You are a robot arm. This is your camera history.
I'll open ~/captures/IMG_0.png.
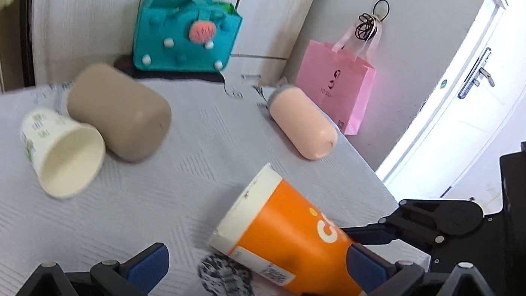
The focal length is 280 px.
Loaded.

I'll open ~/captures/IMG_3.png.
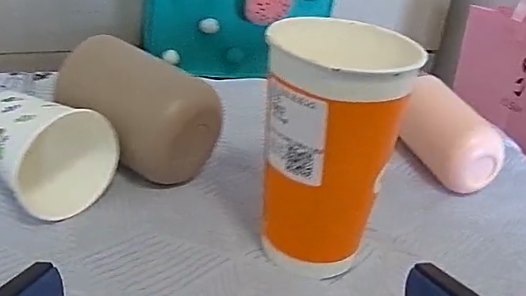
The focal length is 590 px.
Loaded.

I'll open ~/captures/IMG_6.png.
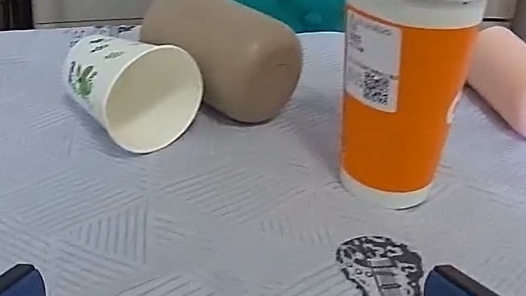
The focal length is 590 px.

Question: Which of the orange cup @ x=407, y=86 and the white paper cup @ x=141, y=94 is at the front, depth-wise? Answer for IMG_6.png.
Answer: It looks like the orange cup is nearer.

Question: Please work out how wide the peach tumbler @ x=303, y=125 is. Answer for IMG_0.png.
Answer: Roughly 0.059 m.

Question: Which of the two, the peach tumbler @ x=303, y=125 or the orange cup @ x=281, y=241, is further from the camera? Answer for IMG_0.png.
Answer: Probably the peach tumbler.

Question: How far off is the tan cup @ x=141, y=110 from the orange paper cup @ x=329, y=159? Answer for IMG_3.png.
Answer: I'd say 0.130 m.

